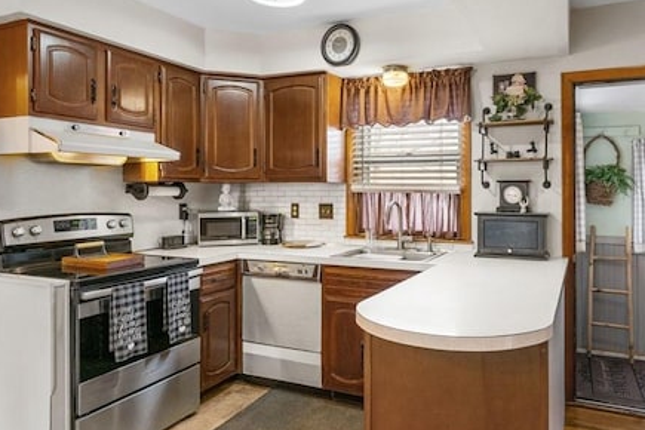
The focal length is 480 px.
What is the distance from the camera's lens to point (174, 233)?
3790mm

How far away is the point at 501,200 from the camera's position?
3.07 meters

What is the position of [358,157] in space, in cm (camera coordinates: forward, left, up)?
(369, -28, 44)

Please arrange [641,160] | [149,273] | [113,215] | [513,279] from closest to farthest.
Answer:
[513,279]
[149,273]
[113,215]
[641,160]

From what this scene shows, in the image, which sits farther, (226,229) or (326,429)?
(226,229)

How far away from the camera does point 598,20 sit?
2751 mm

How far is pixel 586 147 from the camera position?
14.4ft

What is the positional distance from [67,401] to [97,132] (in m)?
1.41

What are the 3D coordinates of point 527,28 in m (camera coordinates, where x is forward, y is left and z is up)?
(2.36, -1.06, 0.97)

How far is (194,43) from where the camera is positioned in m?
3.46

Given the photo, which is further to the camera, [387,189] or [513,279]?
[387,189]

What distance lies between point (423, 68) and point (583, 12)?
105 centimetres

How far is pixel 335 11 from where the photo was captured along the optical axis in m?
3.13

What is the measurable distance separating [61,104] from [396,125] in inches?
80.6

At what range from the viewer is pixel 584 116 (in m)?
4.44

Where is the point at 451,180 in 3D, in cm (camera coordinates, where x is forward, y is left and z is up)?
(333, -92, 25)

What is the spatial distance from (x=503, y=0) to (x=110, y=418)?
271 centimetres

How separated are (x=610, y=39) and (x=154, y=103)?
2.91 meters

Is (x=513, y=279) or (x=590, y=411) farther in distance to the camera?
(x=590, y=411)

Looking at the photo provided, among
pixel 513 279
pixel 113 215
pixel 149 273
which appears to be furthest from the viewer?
pixel 113 215

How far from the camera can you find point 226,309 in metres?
3.33

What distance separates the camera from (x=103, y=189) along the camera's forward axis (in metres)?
3.29

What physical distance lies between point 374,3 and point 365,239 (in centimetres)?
168
